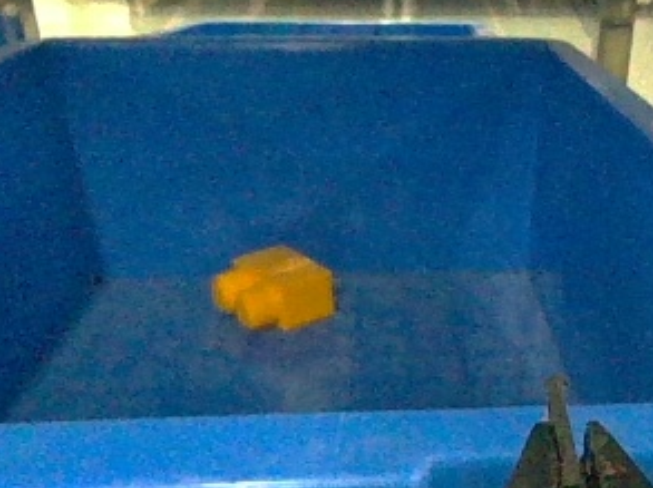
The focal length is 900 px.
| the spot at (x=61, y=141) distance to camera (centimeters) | 62 |
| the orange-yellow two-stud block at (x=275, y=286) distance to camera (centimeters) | 58 |
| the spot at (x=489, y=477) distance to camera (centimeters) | 16 |
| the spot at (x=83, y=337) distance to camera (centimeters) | 59 |
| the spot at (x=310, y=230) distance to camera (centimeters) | 65 |
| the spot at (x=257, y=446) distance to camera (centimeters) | 16 |
